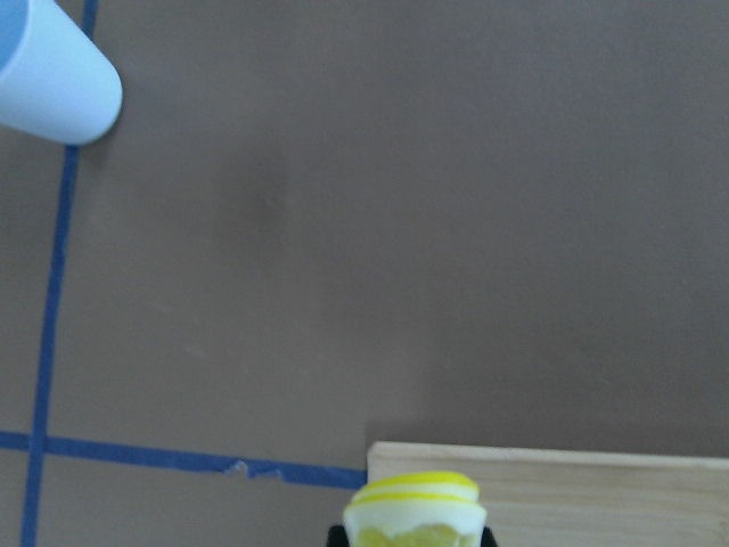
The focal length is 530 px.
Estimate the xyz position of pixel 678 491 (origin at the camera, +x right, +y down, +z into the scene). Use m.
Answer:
(0.134, 0.094, 0.223)

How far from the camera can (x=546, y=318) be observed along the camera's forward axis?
25.9 cm

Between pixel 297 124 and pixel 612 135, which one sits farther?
pixel 297 124

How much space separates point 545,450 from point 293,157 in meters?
0.20

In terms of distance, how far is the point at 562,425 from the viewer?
0.827 ft

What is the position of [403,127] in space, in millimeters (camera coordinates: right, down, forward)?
(21, -77, 279)

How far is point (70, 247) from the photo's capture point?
1.008 feet

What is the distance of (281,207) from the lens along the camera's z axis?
0.940 feet

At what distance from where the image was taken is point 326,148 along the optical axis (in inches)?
11.25

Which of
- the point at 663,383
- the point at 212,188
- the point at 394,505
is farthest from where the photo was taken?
the point at 212,188

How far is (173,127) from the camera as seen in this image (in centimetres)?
30.2

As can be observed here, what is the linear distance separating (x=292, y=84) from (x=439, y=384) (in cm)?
18.1

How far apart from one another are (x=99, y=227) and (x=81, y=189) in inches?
1.04

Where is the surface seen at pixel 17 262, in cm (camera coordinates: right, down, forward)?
(-20.7, -0.5, 31.2)

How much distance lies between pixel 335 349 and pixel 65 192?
0.19 m

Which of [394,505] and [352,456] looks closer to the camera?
[394,505]

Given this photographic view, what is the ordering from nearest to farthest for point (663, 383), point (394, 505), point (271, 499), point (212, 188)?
point (394, 505) < point (663, 383) < point (271, 499) < point (212, 188)

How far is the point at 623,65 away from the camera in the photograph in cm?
26.3

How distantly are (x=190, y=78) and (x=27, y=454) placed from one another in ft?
0.77

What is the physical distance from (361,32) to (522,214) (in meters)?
0.13

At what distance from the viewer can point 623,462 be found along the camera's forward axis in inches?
9.00

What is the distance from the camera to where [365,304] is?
275 millimetres
